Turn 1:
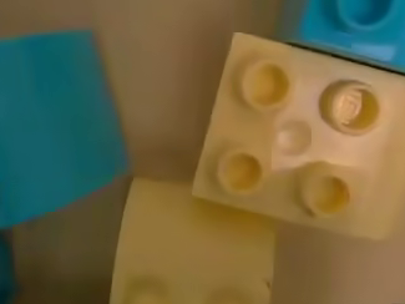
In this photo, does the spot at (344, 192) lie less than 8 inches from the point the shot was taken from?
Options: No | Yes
Yes
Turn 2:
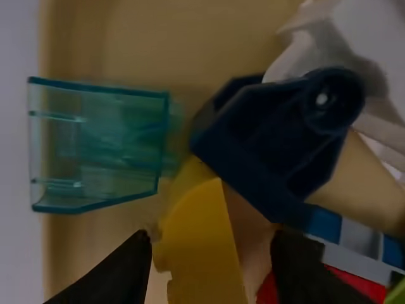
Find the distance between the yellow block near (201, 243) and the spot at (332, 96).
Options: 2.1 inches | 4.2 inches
2.1 inches
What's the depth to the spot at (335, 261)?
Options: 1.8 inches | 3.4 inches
3.4 inches
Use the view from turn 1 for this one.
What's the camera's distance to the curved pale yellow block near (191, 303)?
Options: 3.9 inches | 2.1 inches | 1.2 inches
3.9 inches
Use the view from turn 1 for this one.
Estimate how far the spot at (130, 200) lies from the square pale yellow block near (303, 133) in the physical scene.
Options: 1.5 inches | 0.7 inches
1.5 inches
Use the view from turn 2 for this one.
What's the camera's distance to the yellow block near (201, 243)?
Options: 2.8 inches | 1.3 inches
2.8 inches
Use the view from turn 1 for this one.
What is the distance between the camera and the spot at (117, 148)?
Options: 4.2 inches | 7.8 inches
4.2 inches
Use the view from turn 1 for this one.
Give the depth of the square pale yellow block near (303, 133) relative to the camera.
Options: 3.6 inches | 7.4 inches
3.6 inches
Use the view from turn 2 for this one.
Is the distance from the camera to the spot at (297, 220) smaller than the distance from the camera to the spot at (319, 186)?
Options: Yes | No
No
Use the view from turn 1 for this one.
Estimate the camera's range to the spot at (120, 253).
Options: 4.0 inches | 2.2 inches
4.0 inches
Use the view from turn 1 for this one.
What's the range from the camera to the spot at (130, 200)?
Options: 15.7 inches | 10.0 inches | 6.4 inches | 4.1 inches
4.1 inches
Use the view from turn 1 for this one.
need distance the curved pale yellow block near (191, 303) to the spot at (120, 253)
0.7 inches
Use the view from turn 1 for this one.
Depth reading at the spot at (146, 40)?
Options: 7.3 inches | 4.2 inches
4.2 inches
